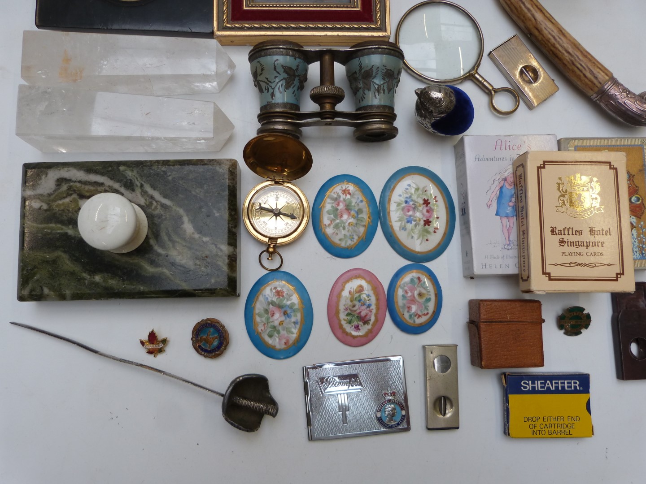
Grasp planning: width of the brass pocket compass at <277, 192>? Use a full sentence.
A grasp on the brass pocket compass at <277, 192> requires a jaw opening of about 3.7 centimetres.
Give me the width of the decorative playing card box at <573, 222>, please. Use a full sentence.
The breadth of the decorative playing card box at <573, 222> is about 7.0 centimetres.
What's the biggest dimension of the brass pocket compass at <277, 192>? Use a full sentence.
A ruler laid along the brass pocket compass at <277, 192> would read about 9.0 centimetres.
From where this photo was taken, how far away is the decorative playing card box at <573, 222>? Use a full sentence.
The distance between the lens and the decorative playing card box at <573, 222> is 35.4 centimetres.
